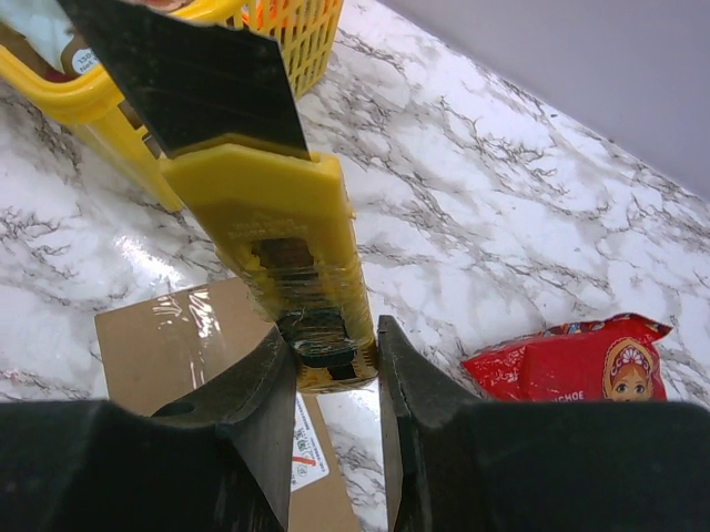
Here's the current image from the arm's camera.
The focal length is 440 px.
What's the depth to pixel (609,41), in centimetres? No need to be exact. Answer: 48 cm.
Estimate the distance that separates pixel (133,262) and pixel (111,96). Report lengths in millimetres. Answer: 239 mm.
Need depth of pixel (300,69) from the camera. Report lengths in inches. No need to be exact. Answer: 18 in.
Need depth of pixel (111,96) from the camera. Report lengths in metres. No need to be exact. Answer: 0.25 m.
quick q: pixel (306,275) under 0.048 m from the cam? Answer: No.
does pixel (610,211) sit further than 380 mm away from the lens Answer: Yes.
